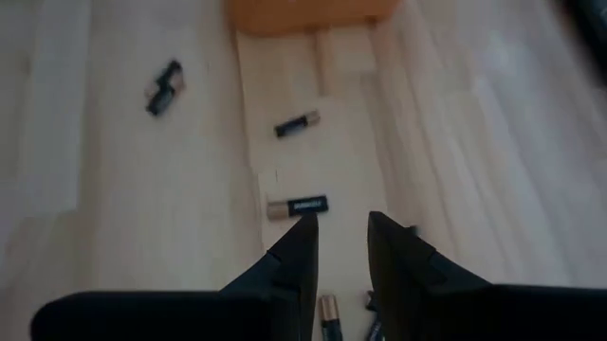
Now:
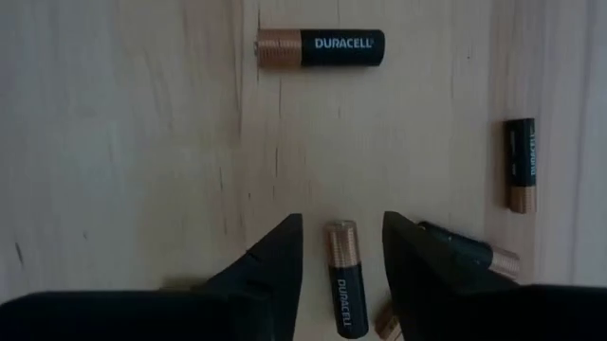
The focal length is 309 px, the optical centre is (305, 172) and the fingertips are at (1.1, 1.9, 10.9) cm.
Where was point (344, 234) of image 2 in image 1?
[327, 301]
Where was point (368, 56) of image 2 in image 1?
[320, 208]
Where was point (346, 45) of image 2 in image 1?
[309, 205]
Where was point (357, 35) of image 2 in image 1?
[314, 200]
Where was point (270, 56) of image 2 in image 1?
[274, 214]
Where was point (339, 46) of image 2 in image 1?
[305, 206]
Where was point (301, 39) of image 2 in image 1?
[288, 205]
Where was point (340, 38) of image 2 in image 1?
[306, 202]
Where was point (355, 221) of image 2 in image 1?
[334, 295]
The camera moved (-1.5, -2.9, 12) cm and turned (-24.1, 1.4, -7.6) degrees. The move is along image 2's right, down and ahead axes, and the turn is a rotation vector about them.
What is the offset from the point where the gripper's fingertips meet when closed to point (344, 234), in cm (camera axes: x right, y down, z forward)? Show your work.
Same point in image 1: (327, 301)
Lens distortion: small
Without the rotation = (327, 301) rotated by (24.1, -1.4, 7.6) degrees = (310, 166)
Disparity in y = 166 - 234 = -68 px
Pixels from centre = 166 - 172 = -6 px
Depth = (focal length * move down - pixels from centre * move ahead) / disparity = (309 * (-2.9) - (-6) * 12) / (-68) = (-896.1 - (-72)) / (-68) = -824.1 / (-68) = 12.1 cm
Right of the camera = (x - centre x) * depth / focal length = (344 - 305) * 12.1 / 309 = 1.5 cm
Down from the camera = (y - centre y) * depth / focal length = (234 - 172) * 12.1 / 309 = 2.4 cm
Offset = (right, down, depth) - fingertips = (1.5, 2.4, 12.1) - (1.1, 1.9, 10.9) = (0.4, 0.5, 1.2) cm
Between the fingers? maybe
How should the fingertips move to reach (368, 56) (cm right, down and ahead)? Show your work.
Same point in image 1: (320, 208)
Lens distortion: small
Without the rotation = (320, 208) rotated by (24.1, -1.4, 7.6) degrees = (317, 77)
Disparity in x = 317 - 368 = -51 px
Pixels from centre = 317 - 305 = 12 px
Depth = (focal length * move right - pixels from centre * move ahead) / disparity = (309 * (-1.5) - 12 * 12) / (-51) = (-463.5 - 144) / (-51) = -607.5 / (-51) = 11.9 cm
Right of the camera = (x - centre x) * depth / focal length = (368 - 305) * 11.9 / 309 = 2.4 cm
Down from the camera = (y - centre y) * depth / focal length = (56 - 172) * 11.9 / 309 = -4.5 cm
Offset = (right, down, depth) - fingertips = (2.4, -4.5, 11.9) - (1.1, 1.9, 10.9) = (1.3, -6.4, 1.0) cm
Between the fingers? no
